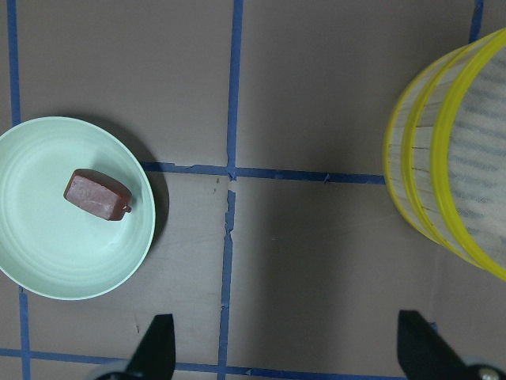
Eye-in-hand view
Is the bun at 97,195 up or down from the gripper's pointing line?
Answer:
up
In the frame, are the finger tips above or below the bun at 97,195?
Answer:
below
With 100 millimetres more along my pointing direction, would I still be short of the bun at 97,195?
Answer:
yes
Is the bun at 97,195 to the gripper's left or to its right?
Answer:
left
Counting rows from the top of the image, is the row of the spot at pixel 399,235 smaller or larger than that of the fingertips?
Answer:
smaller
